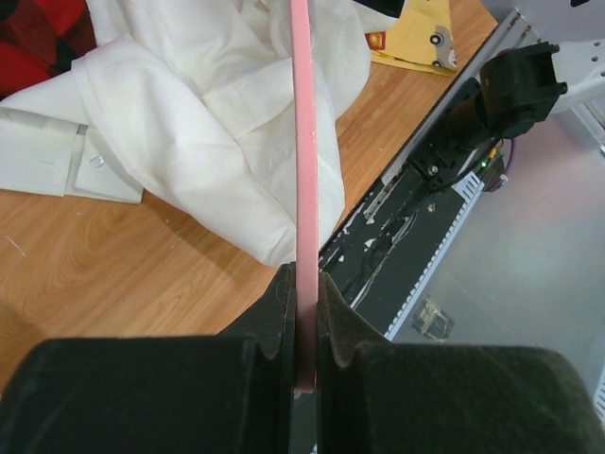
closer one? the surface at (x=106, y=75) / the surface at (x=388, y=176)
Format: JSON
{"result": "surface at (x=106, y=75)"}
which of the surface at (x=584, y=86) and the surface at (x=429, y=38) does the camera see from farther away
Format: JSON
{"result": "surface at (x=429, y=38)"}
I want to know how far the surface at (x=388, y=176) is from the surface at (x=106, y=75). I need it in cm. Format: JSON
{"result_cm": 32.7}
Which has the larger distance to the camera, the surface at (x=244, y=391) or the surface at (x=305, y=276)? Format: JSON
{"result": "surface at (x=305, y=276)"}
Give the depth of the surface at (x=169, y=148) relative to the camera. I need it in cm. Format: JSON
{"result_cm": 32.0}
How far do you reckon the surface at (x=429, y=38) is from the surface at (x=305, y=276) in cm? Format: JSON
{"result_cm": 54.4}
